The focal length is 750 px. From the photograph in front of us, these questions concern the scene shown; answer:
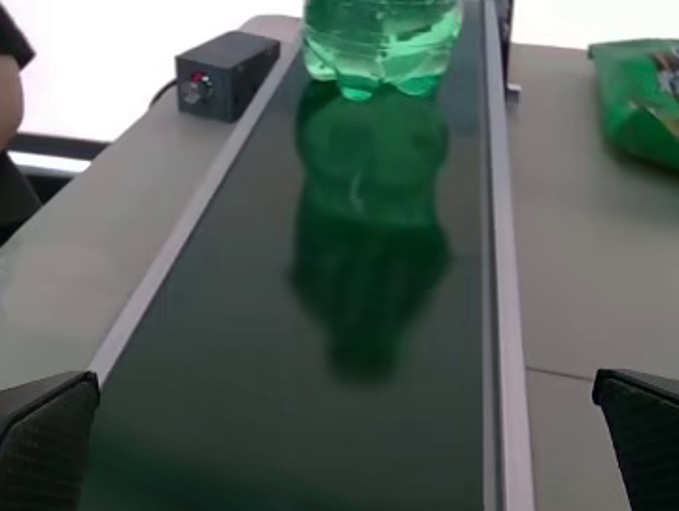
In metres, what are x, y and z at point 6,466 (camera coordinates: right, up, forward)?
(-0.032, -0.020, 0.067)

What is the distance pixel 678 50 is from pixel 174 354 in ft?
1.375

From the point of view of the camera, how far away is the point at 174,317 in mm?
173

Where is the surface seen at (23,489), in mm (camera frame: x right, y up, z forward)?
(-32, -24, 71)

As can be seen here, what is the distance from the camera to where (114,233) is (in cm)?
33.1

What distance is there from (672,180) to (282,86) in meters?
0.220

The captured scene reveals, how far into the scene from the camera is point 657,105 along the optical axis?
16.64 inches

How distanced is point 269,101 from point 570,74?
311 mm

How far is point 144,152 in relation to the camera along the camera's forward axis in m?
0.406

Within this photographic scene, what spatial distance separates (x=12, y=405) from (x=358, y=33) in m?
0.256

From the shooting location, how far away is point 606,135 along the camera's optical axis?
438mm

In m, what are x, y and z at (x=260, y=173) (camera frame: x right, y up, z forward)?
(-0.026, 0.026, 0.244)

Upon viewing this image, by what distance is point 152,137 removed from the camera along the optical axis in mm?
423

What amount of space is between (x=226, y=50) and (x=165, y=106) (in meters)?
0.051

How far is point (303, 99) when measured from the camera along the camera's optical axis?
307mm

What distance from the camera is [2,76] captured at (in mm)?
525

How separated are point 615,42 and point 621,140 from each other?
11.7 centimetres

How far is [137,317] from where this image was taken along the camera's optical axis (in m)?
0.172
